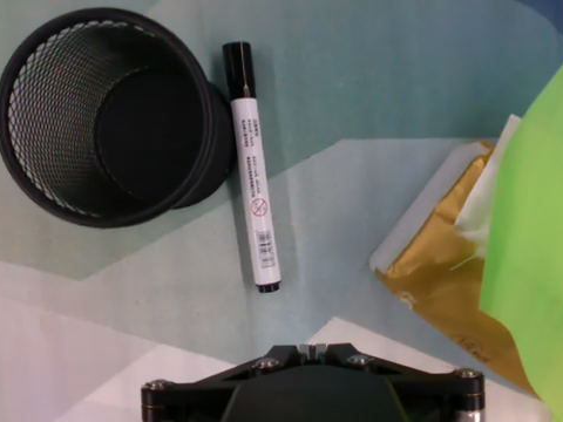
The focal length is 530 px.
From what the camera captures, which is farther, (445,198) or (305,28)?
(305,28)

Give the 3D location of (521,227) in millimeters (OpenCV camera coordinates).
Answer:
(111, 8, 240)

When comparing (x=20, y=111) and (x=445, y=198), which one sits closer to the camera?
(x=20, y=111)

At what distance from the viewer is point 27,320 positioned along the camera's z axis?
0.330m

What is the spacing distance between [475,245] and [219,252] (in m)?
0.149

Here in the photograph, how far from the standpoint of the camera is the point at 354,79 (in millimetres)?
314

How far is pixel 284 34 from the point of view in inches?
12.38

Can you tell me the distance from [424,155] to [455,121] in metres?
0.028

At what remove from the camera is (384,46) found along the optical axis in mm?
312

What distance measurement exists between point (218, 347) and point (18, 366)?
122 millimetres

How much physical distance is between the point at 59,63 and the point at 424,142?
19.8 cm

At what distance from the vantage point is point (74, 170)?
0.276 metres

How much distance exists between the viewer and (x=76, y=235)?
1.069 ft

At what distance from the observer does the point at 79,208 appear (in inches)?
9.41

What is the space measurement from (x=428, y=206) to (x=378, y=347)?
0.100 m

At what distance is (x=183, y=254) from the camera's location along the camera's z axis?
32.4cm

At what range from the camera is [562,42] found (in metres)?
0.308

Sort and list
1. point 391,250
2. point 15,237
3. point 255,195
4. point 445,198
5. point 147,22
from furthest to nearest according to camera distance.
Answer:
point 15,237
point 255,195
point 391,250
point 445,198
point 147,22

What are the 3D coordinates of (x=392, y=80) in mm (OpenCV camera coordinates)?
(66, -78, 313)

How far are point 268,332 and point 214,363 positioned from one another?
38 mm

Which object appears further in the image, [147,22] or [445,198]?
[445,198]

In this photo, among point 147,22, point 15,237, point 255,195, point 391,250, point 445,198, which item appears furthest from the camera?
point 15,237

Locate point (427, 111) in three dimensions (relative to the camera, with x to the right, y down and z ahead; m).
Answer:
(0.087, -0.059, 0.313)
